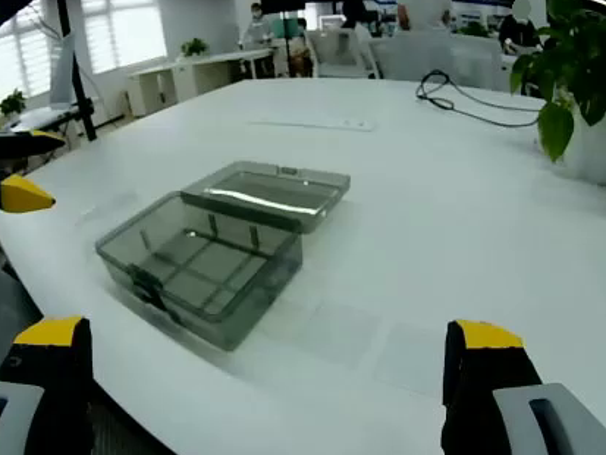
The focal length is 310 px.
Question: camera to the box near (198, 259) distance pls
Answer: From the lens, the box near (198, 259) is about 298 millimeters away.

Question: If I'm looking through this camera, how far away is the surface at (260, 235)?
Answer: The camera sees the surface at (260, 235) at a depth of 291 millimeters.

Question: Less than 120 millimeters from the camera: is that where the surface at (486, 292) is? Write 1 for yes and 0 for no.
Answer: 0

